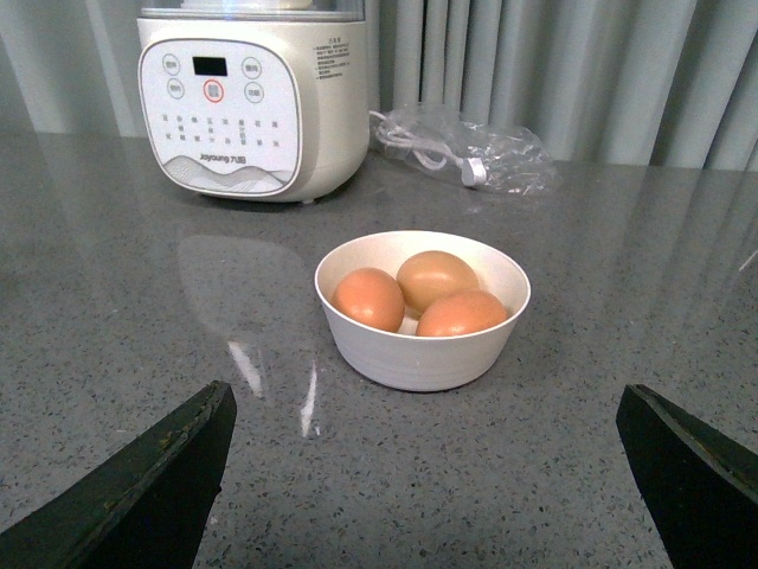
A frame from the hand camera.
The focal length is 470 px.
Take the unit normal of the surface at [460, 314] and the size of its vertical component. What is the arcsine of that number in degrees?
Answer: 76
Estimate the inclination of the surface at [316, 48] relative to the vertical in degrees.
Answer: 4
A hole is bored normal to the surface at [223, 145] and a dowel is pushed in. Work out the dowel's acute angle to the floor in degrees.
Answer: 1
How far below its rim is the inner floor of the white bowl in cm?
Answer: 4.5
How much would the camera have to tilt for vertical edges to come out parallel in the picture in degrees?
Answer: 30
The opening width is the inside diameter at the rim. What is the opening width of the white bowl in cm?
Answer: 11.0
